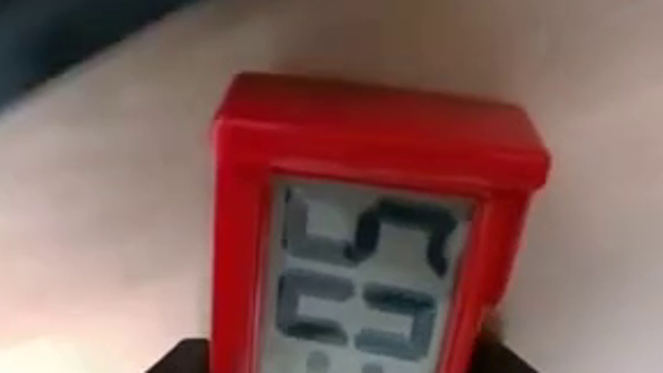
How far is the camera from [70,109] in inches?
3.66

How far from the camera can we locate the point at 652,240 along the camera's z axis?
0.295ft

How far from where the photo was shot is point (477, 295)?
3.23 inches

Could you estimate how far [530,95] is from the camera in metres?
0.085

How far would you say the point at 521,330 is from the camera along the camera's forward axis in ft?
0.321

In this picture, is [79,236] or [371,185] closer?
[371,185]

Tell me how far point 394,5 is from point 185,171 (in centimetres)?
3.3

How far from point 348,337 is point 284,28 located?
36 mm

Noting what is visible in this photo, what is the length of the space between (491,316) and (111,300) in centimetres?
5.3

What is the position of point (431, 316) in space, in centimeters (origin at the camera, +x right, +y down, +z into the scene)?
(1.1, 1.5, 8.5)

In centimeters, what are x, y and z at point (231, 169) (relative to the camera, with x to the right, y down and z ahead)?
(-1.1, -0.2, 7.8)

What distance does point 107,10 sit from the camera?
85 mm

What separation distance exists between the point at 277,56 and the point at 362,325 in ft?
0.106

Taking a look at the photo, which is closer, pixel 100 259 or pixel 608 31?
pixel 608 31

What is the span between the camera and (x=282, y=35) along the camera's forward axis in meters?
0.086

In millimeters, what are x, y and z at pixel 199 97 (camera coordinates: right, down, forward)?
(-16, -11, 90)

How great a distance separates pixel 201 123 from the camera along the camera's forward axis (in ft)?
0.301

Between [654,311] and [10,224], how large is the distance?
0.085m

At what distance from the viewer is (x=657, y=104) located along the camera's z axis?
8.3 cm

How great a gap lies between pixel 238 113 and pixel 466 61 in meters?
0.026
